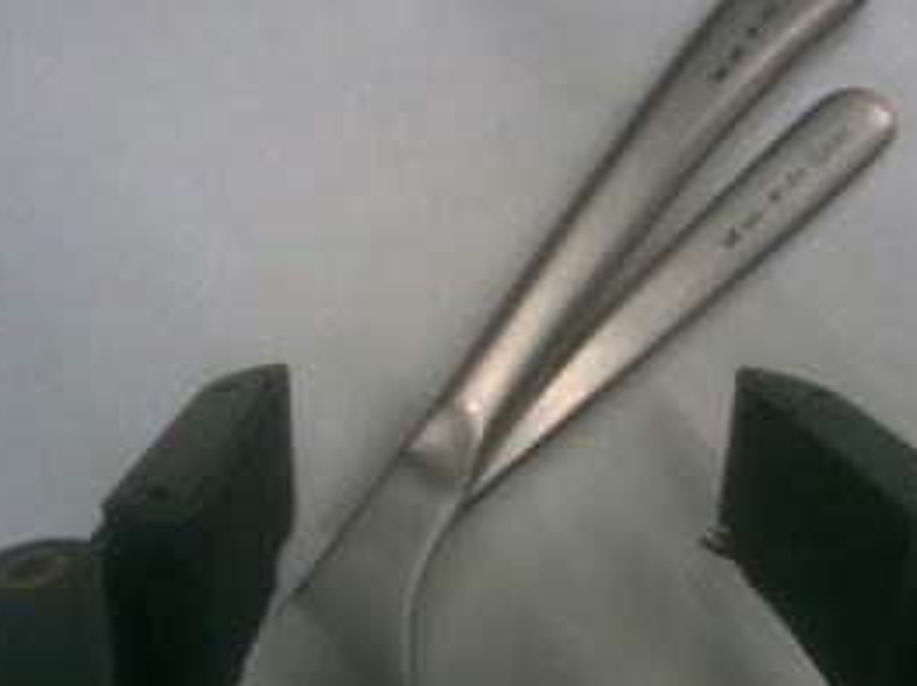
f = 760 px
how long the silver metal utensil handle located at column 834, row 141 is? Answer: 8.7 centimetres
